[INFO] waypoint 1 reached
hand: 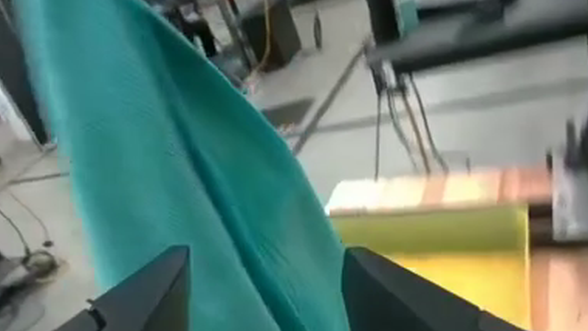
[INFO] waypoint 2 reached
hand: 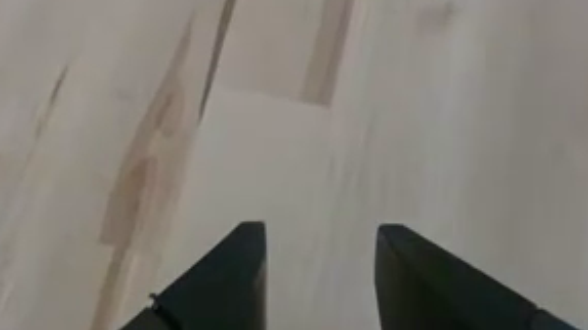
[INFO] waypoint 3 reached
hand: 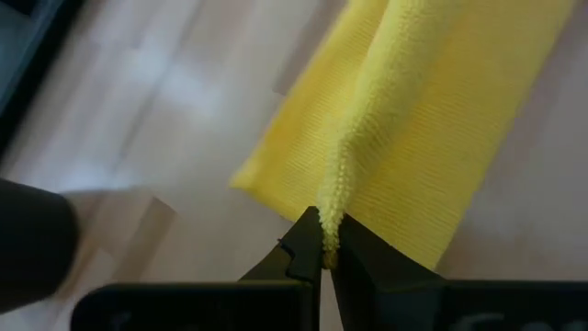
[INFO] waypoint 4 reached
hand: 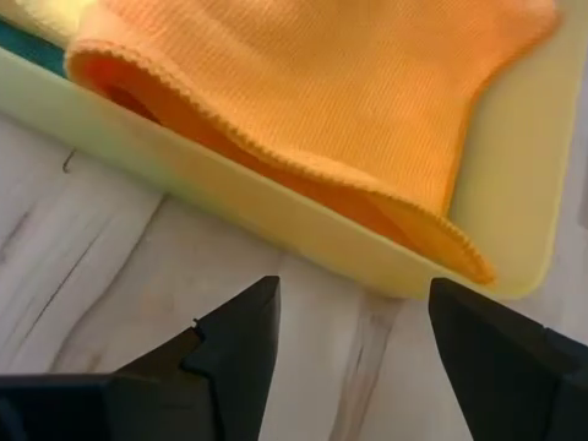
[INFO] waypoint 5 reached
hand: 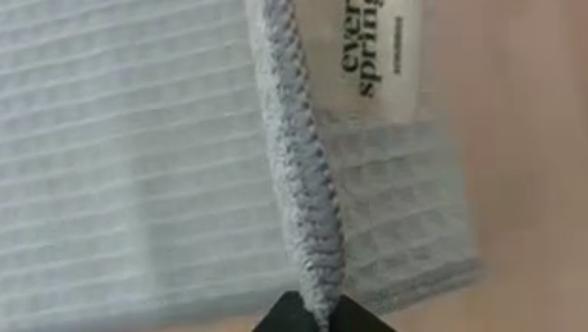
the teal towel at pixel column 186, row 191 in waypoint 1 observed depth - 0.14 m.
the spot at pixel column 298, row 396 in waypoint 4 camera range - 0.15 m.
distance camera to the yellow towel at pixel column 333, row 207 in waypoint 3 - 0.10 m.
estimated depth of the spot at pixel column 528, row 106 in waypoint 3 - 0.13 m.
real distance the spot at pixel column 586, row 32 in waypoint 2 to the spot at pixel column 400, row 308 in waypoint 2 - 0.18 m.
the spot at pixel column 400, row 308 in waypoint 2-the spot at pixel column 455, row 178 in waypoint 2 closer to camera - The spot at pixel column 400, row 308 in waypoint 2.
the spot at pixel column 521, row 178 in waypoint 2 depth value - 0.22 m.
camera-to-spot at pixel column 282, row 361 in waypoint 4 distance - 0.15 m.
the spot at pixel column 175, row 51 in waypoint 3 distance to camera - 0.22 m.
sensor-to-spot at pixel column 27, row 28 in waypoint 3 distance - 0.27 m.
